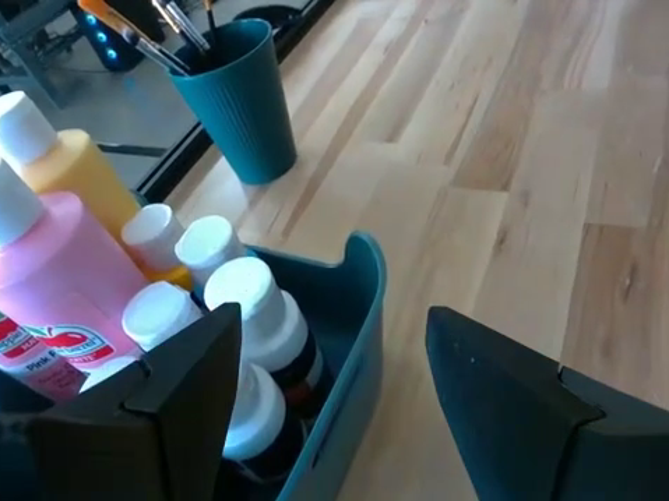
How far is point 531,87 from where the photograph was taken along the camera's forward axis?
0.373 metres

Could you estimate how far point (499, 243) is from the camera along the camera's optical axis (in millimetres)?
279

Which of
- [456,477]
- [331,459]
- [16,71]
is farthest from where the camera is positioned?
[16,71]

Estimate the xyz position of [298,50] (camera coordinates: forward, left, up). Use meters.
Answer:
(0.530, 0.044, 0.235)

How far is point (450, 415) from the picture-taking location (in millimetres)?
95

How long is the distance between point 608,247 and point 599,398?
0.225m

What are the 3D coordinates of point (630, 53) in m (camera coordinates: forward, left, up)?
(0.370, -0.228, 0.153)

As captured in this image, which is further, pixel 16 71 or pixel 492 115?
pixel 16 71

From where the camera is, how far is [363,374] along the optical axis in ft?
0.628

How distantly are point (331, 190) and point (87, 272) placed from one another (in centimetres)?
21.6

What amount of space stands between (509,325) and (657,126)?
183 millimetres

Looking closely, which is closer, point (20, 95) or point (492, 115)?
point (20, 95)

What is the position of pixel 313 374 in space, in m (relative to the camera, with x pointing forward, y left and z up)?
(0.198, 0.010, -0.055)

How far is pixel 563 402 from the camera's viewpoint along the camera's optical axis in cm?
6.5

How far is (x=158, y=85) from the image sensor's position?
2.747 metres

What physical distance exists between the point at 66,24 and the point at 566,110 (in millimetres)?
3979

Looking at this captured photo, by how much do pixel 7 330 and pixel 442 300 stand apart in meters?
0.216

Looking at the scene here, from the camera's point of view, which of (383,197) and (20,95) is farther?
(383,197)

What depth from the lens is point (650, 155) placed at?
29.6 cm

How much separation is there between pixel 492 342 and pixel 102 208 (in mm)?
185

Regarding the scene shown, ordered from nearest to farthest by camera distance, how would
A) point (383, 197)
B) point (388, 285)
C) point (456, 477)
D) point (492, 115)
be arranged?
point (456, 477) → point (388, 285) → point (383, 197) → point (492, 115)

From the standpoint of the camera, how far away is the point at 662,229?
0.260 metres

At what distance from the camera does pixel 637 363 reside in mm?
216
